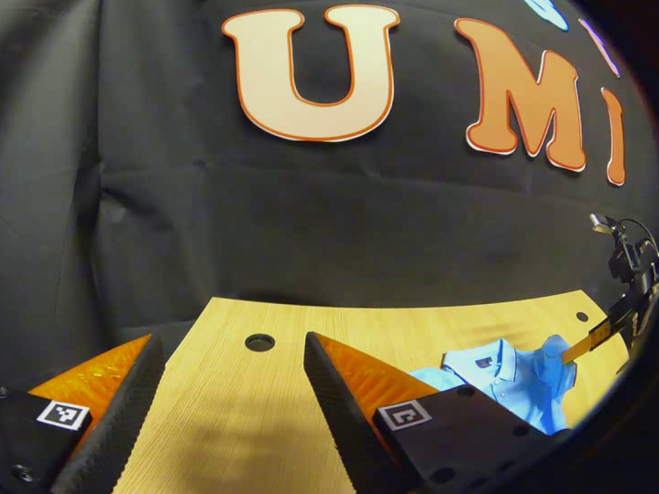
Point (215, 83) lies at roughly 45.2 centimeters from the camera.
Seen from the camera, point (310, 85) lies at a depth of 44.7 centimeters.
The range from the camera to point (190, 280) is 56.7 centimeters.
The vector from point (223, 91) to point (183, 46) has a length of 15.8 centimeters.
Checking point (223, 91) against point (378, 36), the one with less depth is point (378, 36).
